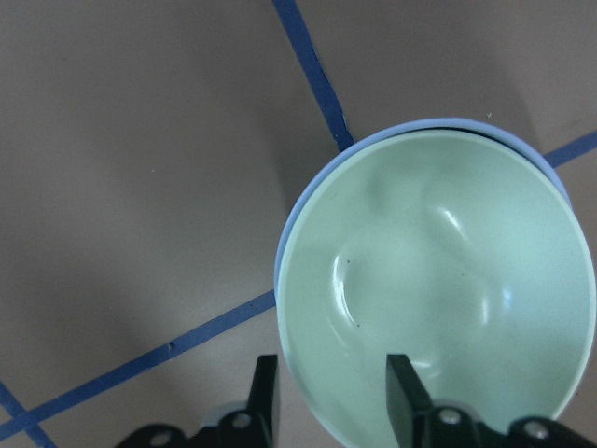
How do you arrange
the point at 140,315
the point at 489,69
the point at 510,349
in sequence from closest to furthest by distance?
the point at 510,349 < the point at 489,69 < the point at 140,315

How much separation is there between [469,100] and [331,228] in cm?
10.1

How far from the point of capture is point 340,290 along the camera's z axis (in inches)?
8.93

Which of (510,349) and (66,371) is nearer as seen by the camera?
(510,349)

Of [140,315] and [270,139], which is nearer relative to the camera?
[270,139]

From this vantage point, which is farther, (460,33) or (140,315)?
(140,315)

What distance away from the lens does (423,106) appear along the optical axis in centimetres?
22.8

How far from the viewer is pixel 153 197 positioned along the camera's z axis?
23.0 centimetres

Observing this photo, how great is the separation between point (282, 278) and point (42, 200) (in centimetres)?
14.0

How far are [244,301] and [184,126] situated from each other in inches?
4.06

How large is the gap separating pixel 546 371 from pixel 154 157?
0.210 meters

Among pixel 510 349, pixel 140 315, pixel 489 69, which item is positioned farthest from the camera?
pixel 140 315

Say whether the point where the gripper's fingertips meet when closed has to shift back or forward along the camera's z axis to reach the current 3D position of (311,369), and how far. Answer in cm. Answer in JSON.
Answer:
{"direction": "forward", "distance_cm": 3.2}

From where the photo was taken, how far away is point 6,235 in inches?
9.01

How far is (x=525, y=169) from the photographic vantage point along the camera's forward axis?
0.181 m

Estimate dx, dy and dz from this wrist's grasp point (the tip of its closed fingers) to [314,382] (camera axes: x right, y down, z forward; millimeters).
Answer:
(-6, 11, 29)

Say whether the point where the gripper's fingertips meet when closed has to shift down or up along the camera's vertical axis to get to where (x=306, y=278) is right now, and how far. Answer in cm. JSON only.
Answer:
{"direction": "up", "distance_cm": 3.2}

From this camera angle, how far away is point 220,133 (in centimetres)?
22.3

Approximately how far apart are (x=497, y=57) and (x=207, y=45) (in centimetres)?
14.7

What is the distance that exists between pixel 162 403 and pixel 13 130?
0.575 ft

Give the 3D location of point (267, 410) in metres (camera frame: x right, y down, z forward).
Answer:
(-0.009, 0.052, 0.121)

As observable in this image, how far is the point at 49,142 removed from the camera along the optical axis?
8.55 inches

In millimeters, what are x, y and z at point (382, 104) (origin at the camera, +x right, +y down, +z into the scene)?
(43, -62, 226)

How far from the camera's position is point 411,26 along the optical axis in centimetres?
21.6

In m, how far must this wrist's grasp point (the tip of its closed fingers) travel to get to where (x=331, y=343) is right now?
0.055

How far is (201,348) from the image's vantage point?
0.258 m

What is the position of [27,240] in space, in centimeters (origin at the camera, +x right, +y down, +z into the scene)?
(-14.5, 0.9, 23.0)
